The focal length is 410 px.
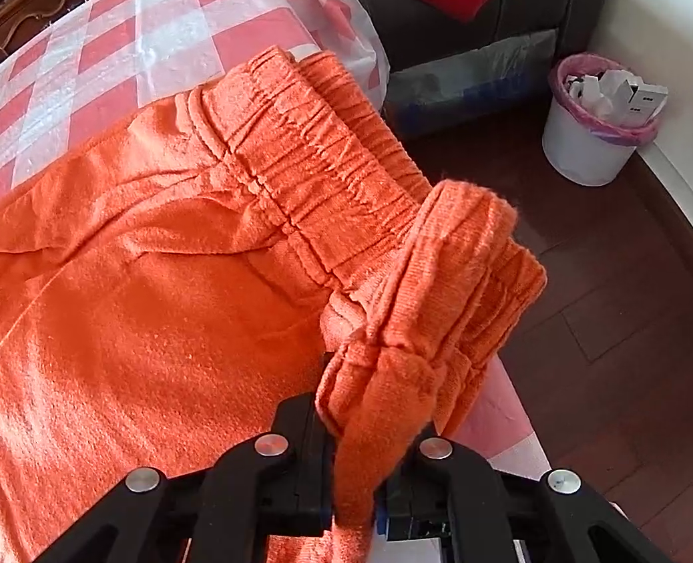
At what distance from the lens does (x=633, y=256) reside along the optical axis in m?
0.739

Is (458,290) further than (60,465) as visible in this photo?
No

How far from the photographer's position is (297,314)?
133 mm

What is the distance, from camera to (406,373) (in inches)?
3.29

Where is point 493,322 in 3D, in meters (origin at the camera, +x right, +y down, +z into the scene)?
(0.040, 0.012, 0.108)

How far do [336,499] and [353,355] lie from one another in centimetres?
3.1

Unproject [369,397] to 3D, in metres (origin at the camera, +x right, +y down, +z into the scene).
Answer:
(0.005, 0.024, 0.083)

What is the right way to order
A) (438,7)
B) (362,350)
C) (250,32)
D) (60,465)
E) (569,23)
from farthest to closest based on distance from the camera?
(569,23)
(438,7)
(250,32)
(60,465)
(362,350)

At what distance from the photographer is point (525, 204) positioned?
817 mm

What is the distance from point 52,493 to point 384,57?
652 millimetres

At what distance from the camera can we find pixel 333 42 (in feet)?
1.560

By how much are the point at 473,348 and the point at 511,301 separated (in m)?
0.017

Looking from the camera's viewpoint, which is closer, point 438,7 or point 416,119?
point 438,7

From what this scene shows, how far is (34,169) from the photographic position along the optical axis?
20.9 centimetres

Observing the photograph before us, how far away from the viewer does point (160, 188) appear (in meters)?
0.150

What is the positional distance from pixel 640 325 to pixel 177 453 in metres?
0.870

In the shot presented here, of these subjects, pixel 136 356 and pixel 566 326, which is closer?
pixel 136 356

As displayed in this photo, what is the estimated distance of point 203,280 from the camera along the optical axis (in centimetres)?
13.7

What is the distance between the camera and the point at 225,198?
14.1 cm

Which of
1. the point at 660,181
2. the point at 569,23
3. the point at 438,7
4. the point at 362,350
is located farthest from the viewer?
the point at 660,181

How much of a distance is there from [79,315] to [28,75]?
0.324m

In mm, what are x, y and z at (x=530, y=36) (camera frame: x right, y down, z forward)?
(355, -471, 635)

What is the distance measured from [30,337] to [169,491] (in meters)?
0.126
